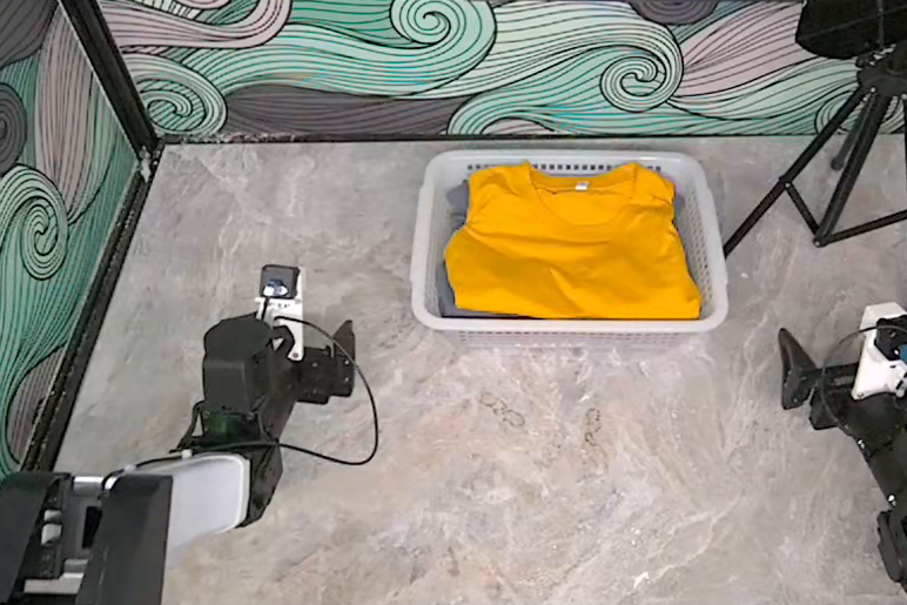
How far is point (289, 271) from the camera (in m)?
0.804
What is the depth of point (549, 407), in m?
0.968
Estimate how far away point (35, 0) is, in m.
1.009
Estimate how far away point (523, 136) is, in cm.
125.9
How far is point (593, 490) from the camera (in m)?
0.905
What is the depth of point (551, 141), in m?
1.253
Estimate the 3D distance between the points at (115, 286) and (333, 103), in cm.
37.8
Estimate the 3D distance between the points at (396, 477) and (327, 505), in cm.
7.6
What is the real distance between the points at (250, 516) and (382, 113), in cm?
68.1
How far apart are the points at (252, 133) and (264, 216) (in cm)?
18.5
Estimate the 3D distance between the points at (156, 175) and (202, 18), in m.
0.237
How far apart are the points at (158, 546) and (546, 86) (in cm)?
85.5
